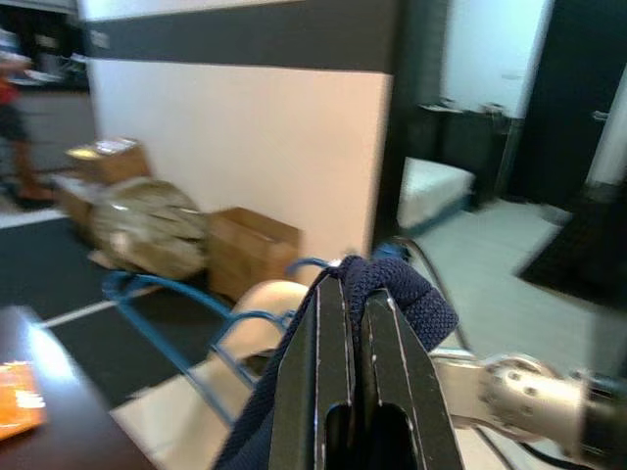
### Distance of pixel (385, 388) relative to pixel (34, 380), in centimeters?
52.9

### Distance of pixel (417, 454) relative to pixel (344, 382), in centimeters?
1.6

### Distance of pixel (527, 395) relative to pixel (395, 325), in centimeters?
25.1

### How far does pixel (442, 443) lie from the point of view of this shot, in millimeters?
61

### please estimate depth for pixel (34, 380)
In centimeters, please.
45.3

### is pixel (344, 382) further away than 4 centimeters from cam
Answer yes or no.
Yes.

